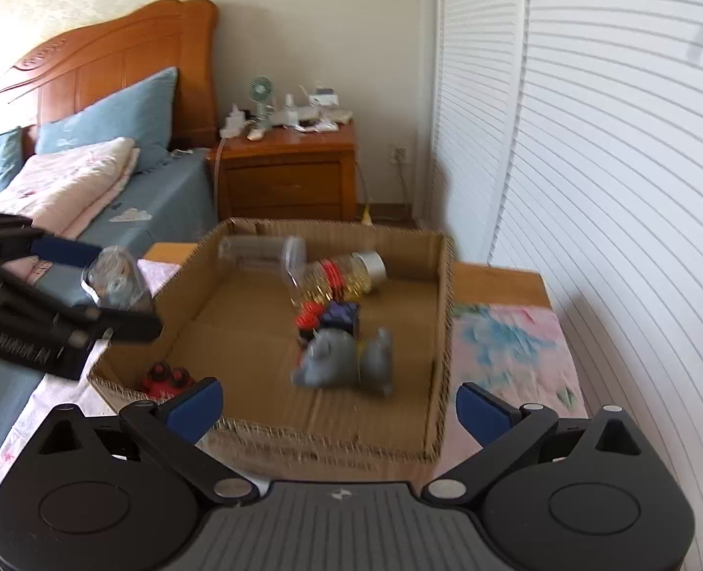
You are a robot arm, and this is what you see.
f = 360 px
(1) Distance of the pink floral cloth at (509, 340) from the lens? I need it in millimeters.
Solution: 337 mm
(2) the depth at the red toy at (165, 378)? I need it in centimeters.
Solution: 26.0 cm
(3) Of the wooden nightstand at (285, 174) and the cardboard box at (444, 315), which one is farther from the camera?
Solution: the wooden nightstand
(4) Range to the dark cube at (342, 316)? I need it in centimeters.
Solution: 30.7 cm
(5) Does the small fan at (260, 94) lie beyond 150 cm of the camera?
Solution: no
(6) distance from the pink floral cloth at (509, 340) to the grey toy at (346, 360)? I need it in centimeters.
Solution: 18.1 cm
